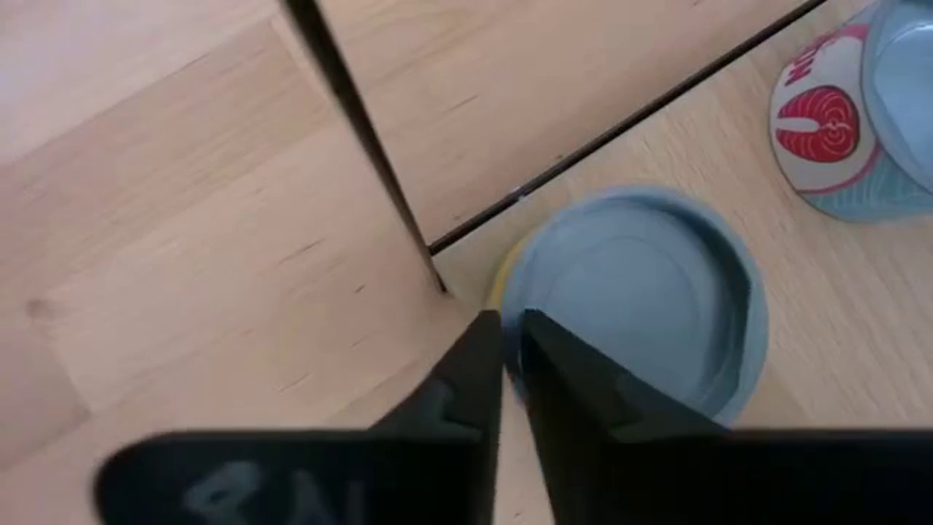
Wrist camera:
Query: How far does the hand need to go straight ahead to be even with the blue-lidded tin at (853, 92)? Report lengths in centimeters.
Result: ~3.1 centimeters
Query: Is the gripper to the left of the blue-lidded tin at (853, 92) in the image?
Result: Yes
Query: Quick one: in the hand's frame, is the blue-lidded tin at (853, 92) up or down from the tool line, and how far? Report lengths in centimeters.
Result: Up by 5.5 centimeters
